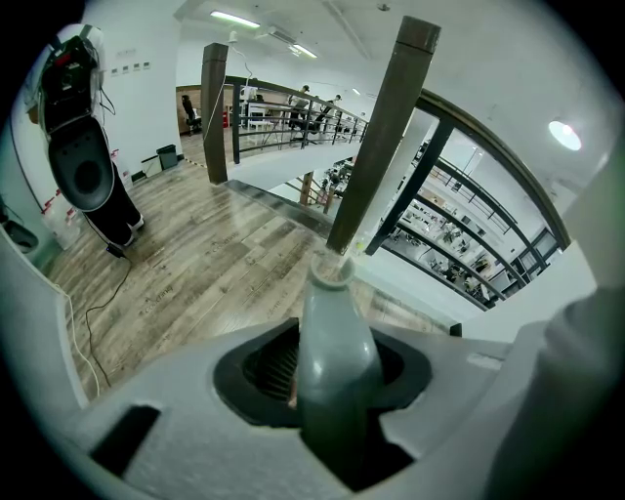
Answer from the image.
Seen from the camera, point 270,253 lies at a depth of 970 millimetres.
Seen from the camera, point 221,312 lies at a depth of 654 millimetres.
Seen from the camera, point 228,290 lies at a depth of 737 millimetres.
Seen from the camera, point 431,312 lies at a depth of 862 millimetres.
Seen from the camera, point 417,249 lies at a depth of 5160 millimetres.
